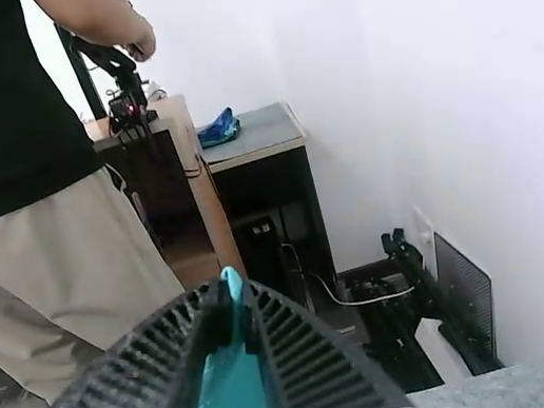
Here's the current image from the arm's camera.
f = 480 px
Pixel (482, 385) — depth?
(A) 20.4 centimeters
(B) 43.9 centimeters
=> (B)
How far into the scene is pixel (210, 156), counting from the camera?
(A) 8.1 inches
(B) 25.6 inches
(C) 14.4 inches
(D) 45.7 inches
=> (D)
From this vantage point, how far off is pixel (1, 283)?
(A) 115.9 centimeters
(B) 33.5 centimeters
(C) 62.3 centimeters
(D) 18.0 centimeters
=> (C)
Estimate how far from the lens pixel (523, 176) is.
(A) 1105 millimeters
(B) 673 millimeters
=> (B)
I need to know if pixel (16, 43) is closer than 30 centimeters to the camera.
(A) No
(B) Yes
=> (A)
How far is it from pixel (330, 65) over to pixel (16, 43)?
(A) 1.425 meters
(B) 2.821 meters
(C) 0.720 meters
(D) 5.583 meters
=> (C)
